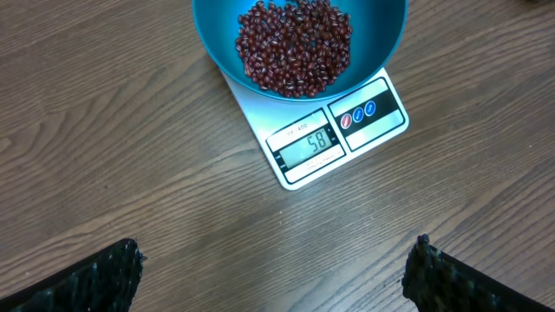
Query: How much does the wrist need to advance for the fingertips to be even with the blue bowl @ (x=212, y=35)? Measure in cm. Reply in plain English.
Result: The axial distance from the jaws to the blue bowl @ (x=212, y=35) is 18.8 cm.
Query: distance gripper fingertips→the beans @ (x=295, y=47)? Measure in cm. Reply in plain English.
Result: The distance separating the beans @ (x=295, y=47) from the fingertips is 22.7 cm.
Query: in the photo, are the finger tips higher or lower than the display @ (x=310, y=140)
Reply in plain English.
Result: In the photo, the finger tips appear lower than the display @ (x=310, y=140).
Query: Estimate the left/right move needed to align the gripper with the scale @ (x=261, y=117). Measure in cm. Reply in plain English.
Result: Measured sideways from the fingers, the position of the scale @ (x=261, y=117) is 1.8 cm left.
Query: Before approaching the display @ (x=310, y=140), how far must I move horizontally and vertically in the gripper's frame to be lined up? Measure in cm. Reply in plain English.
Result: Aligning the claw with the display @ (x=310, y=140) in the end effector's frame takes 3.2 cm right and 4.1 cm down.
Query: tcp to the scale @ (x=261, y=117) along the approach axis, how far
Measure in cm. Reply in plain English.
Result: Moving straight along its axis, the tool tip reaches the level of the scale @ (x=261, y=117) after 20.8 cm.
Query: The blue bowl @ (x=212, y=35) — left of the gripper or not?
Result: Yes.
